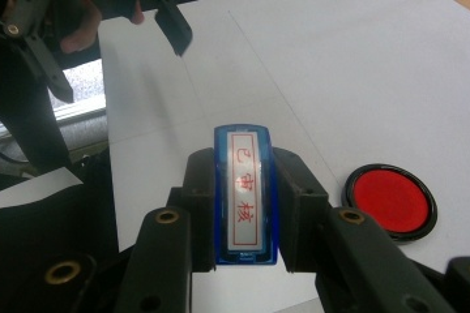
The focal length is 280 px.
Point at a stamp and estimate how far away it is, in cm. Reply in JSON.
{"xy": [244, 194], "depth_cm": 9.1}
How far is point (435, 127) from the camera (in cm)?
28.1
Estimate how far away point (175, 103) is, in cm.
33.0
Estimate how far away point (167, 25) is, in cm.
22.0
